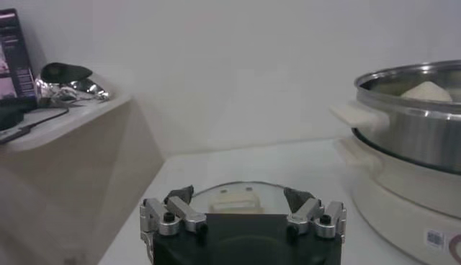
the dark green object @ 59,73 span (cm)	12.4
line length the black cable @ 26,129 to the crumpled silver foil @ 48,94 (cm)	26.0
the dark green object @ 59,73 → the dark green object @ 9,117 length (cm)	16.9
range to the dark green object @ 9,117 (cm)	48.7
